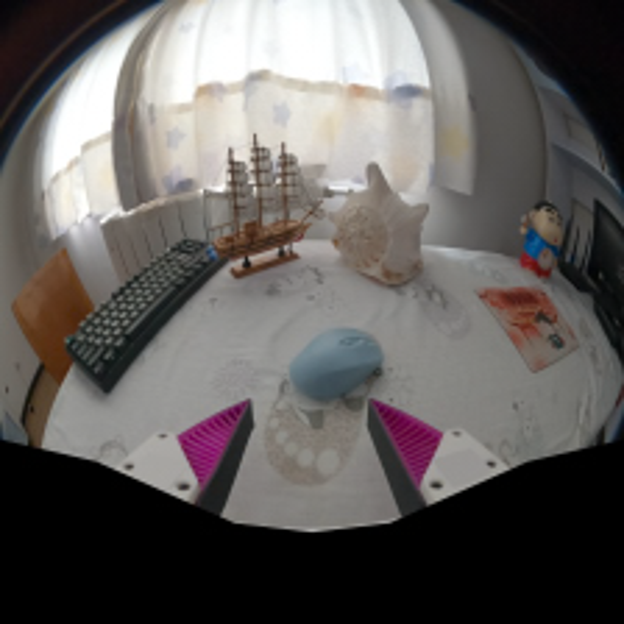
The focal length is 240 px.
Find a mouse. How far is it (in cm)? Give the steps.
Pixel: (335, 363)
Endpoints: (295, 387), (371, 340)
Apparent size = sqrt((371 - 295)^2 + (387 - 340)^2) = 89 px
Physical size ≈ 9.1 cm
Depth = focal length * physical size / apparent size = 240 * 9.1 / 89 = 24.5 cm
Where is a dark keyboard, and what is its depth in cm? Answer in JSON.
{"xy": [112, 335], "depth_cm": 23.3}
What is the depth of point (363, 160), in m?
0.534
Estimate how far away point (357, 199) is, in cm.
38.7
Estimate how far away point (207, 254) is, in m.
0.409
